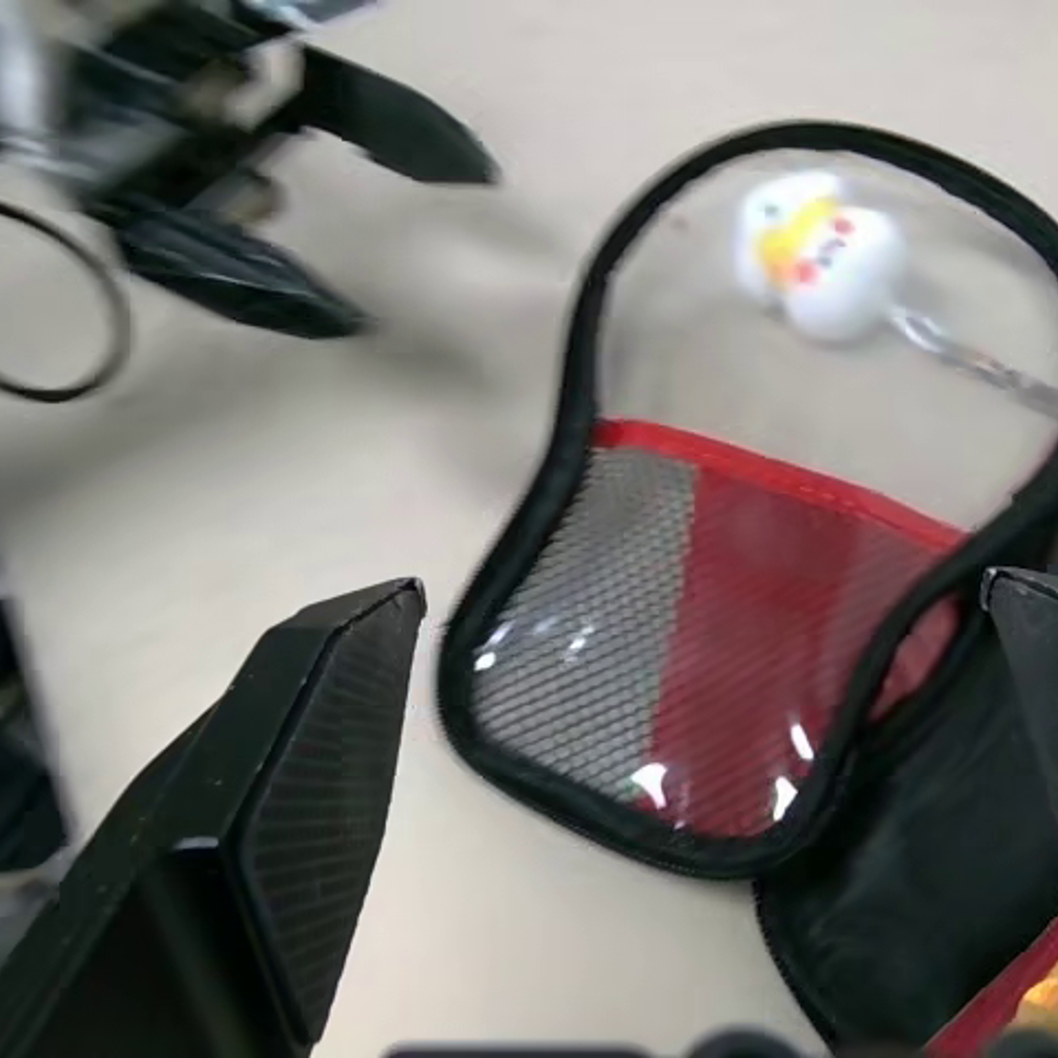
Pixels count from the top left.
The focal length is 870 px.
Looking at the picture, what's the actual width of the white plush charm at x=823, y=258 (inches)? 2 inches
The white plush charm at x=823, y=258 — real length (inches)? 3 inches
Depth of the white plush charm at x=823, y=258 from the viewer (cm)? 31 centimeters
